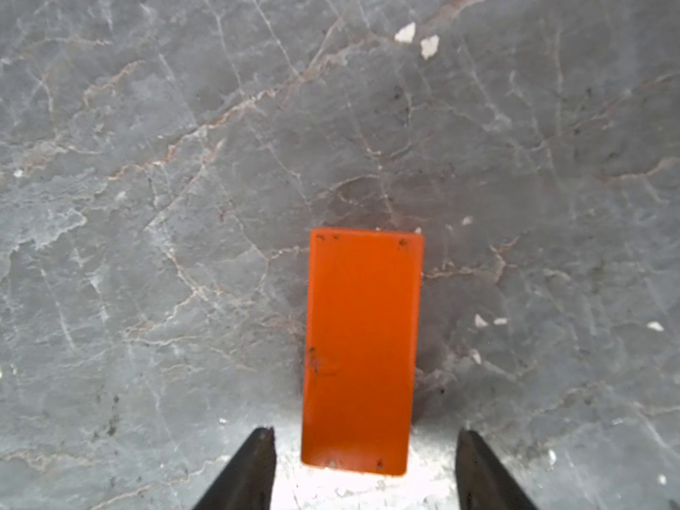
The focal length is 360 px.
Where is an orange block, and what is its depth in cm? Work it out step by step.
Location: (365, 265)
Endpoints: (305, 347), (415, 355)
Size in the image = √((415 − 305)² + (355 − 347)²) = 110 px
Real size ≈ 2.9 cm
Depth = focal length × real size ÷ size in the image = 360 × 2.9 ÷ 110 = 9.5 cm
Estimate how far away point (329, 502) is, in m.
0.113
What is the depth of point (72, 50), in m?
0.109
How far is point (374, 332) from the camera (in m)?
0.092
